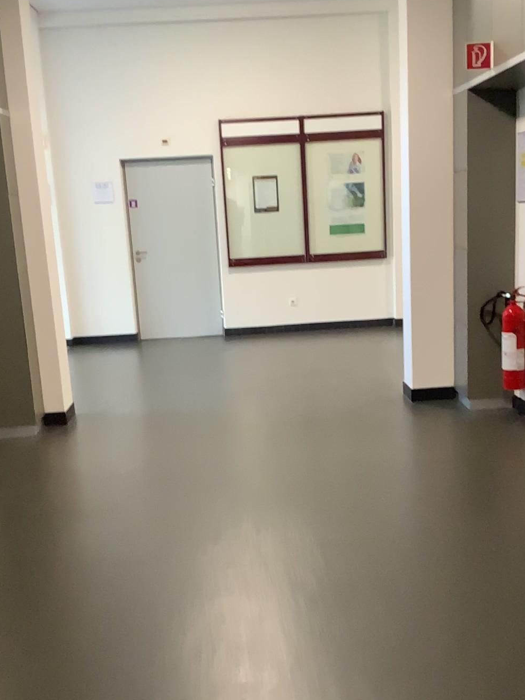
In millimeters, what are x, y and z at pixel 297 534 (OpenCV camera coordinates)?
(155, 818, 3712)

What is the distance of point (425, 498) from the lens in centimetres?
410

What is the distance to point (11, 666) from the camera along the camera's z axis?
2.73 m

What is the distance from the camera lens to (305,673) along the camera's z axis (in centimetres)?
258

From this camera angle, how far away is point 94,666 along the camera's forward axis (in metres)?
2.69

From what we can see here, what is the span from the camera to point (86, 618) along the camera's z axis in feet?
9.91

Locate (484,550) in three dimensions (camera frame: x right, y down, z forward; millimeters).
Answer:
(913, 825, 3430)

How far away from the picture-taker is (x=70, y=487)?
455 cm

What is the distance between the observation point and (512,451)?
482 cm

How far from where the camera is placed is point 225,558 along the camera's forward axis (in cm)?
348

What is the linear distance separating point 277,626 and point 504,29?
329 cm

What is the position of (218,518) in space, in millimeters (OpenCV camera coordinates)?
(-209, 794, 3953)

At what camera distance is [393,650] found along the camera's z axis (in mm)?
2693
